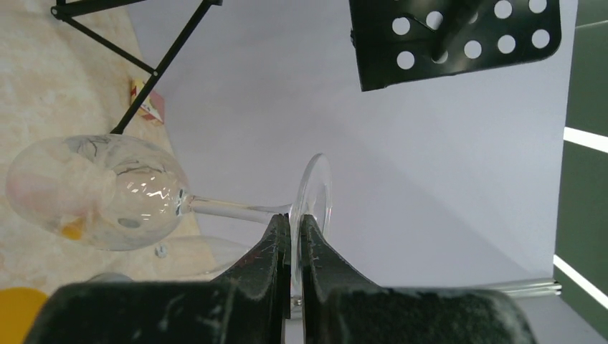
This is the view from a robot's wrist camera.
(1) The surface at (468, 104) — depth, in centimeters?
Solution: 70.7 cm
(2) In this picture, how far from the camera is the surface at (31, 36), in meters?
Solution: 0.433 m
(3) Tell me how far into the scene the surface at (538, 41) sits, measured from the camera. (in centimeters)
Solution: 39.1 cm
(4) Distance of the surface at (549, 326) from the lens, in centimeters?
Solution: 73.4 cm
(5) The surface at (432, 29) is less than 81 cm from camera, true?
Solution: yes
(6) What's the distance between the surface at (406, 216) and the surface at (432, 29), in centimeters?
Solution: 51.7 cm
